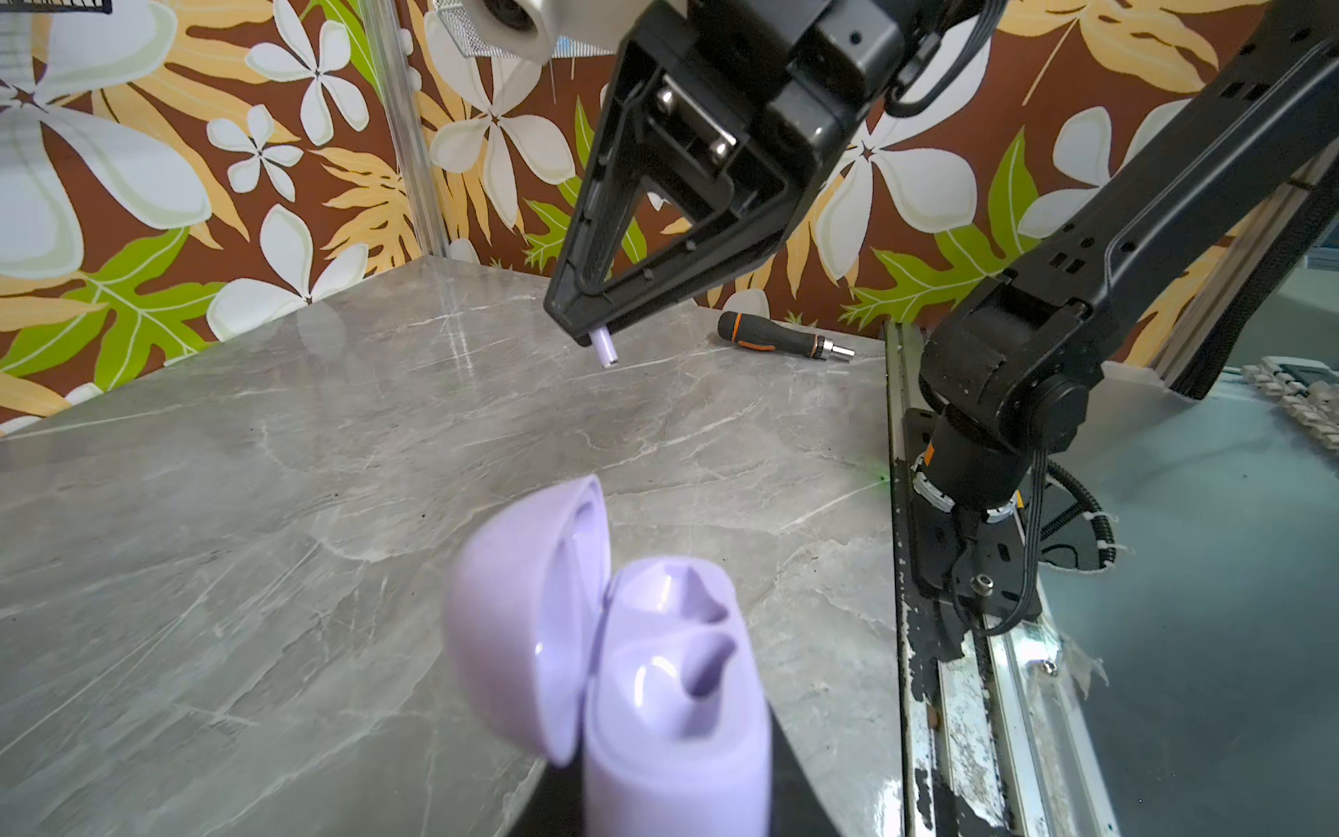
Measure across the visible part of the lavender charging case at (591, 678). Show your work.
Real span ≈ 3.8 cm
Edges: (475, 711), (748, 636)
Apparent span = sqrt((748 - 475)^2 + (711 - 636)^2) = 283 px
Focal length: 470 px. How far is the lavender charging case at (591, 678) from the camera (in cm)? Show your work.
Depth = focal length * real span / apparent span = 470 * 3.8 / 283 = 6.3 cm
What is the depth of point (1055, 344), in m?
0.251
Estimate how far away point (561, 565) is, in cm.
6.5
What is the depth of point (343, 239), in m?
0.671
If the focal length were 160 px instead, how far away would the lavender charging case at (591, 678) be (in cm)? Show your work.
Depth = focal length * real span / apparent span = 160 * 3.8 / 283 = 2.1 cm
